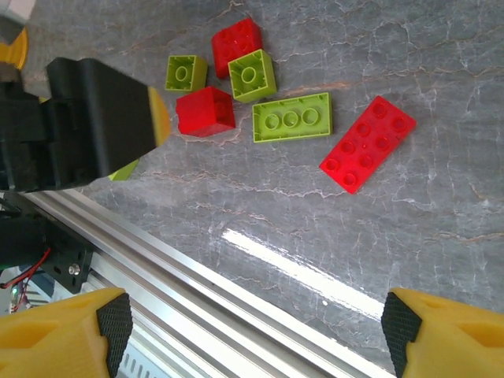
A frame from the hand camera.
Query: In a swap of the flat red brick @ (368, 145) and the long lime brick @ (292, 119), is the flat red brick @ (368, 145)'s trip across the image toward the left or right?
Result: left
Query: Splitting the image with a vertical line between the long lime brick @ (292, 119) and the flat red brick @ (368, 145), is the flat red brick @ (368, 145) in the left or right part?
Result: right
